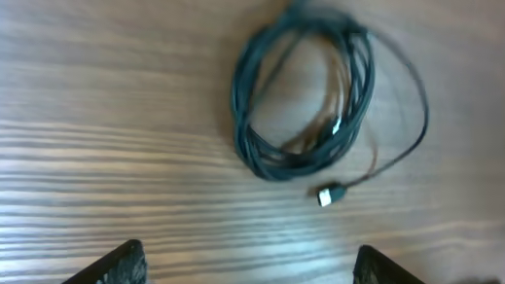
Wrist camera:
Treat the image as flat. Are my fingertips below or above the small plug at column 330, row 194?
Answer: Below
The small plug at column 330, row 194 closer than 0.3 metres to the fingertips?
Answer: Yes
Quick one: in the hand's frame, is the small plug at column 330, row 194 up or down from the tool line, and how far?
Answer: 0.096 metres down
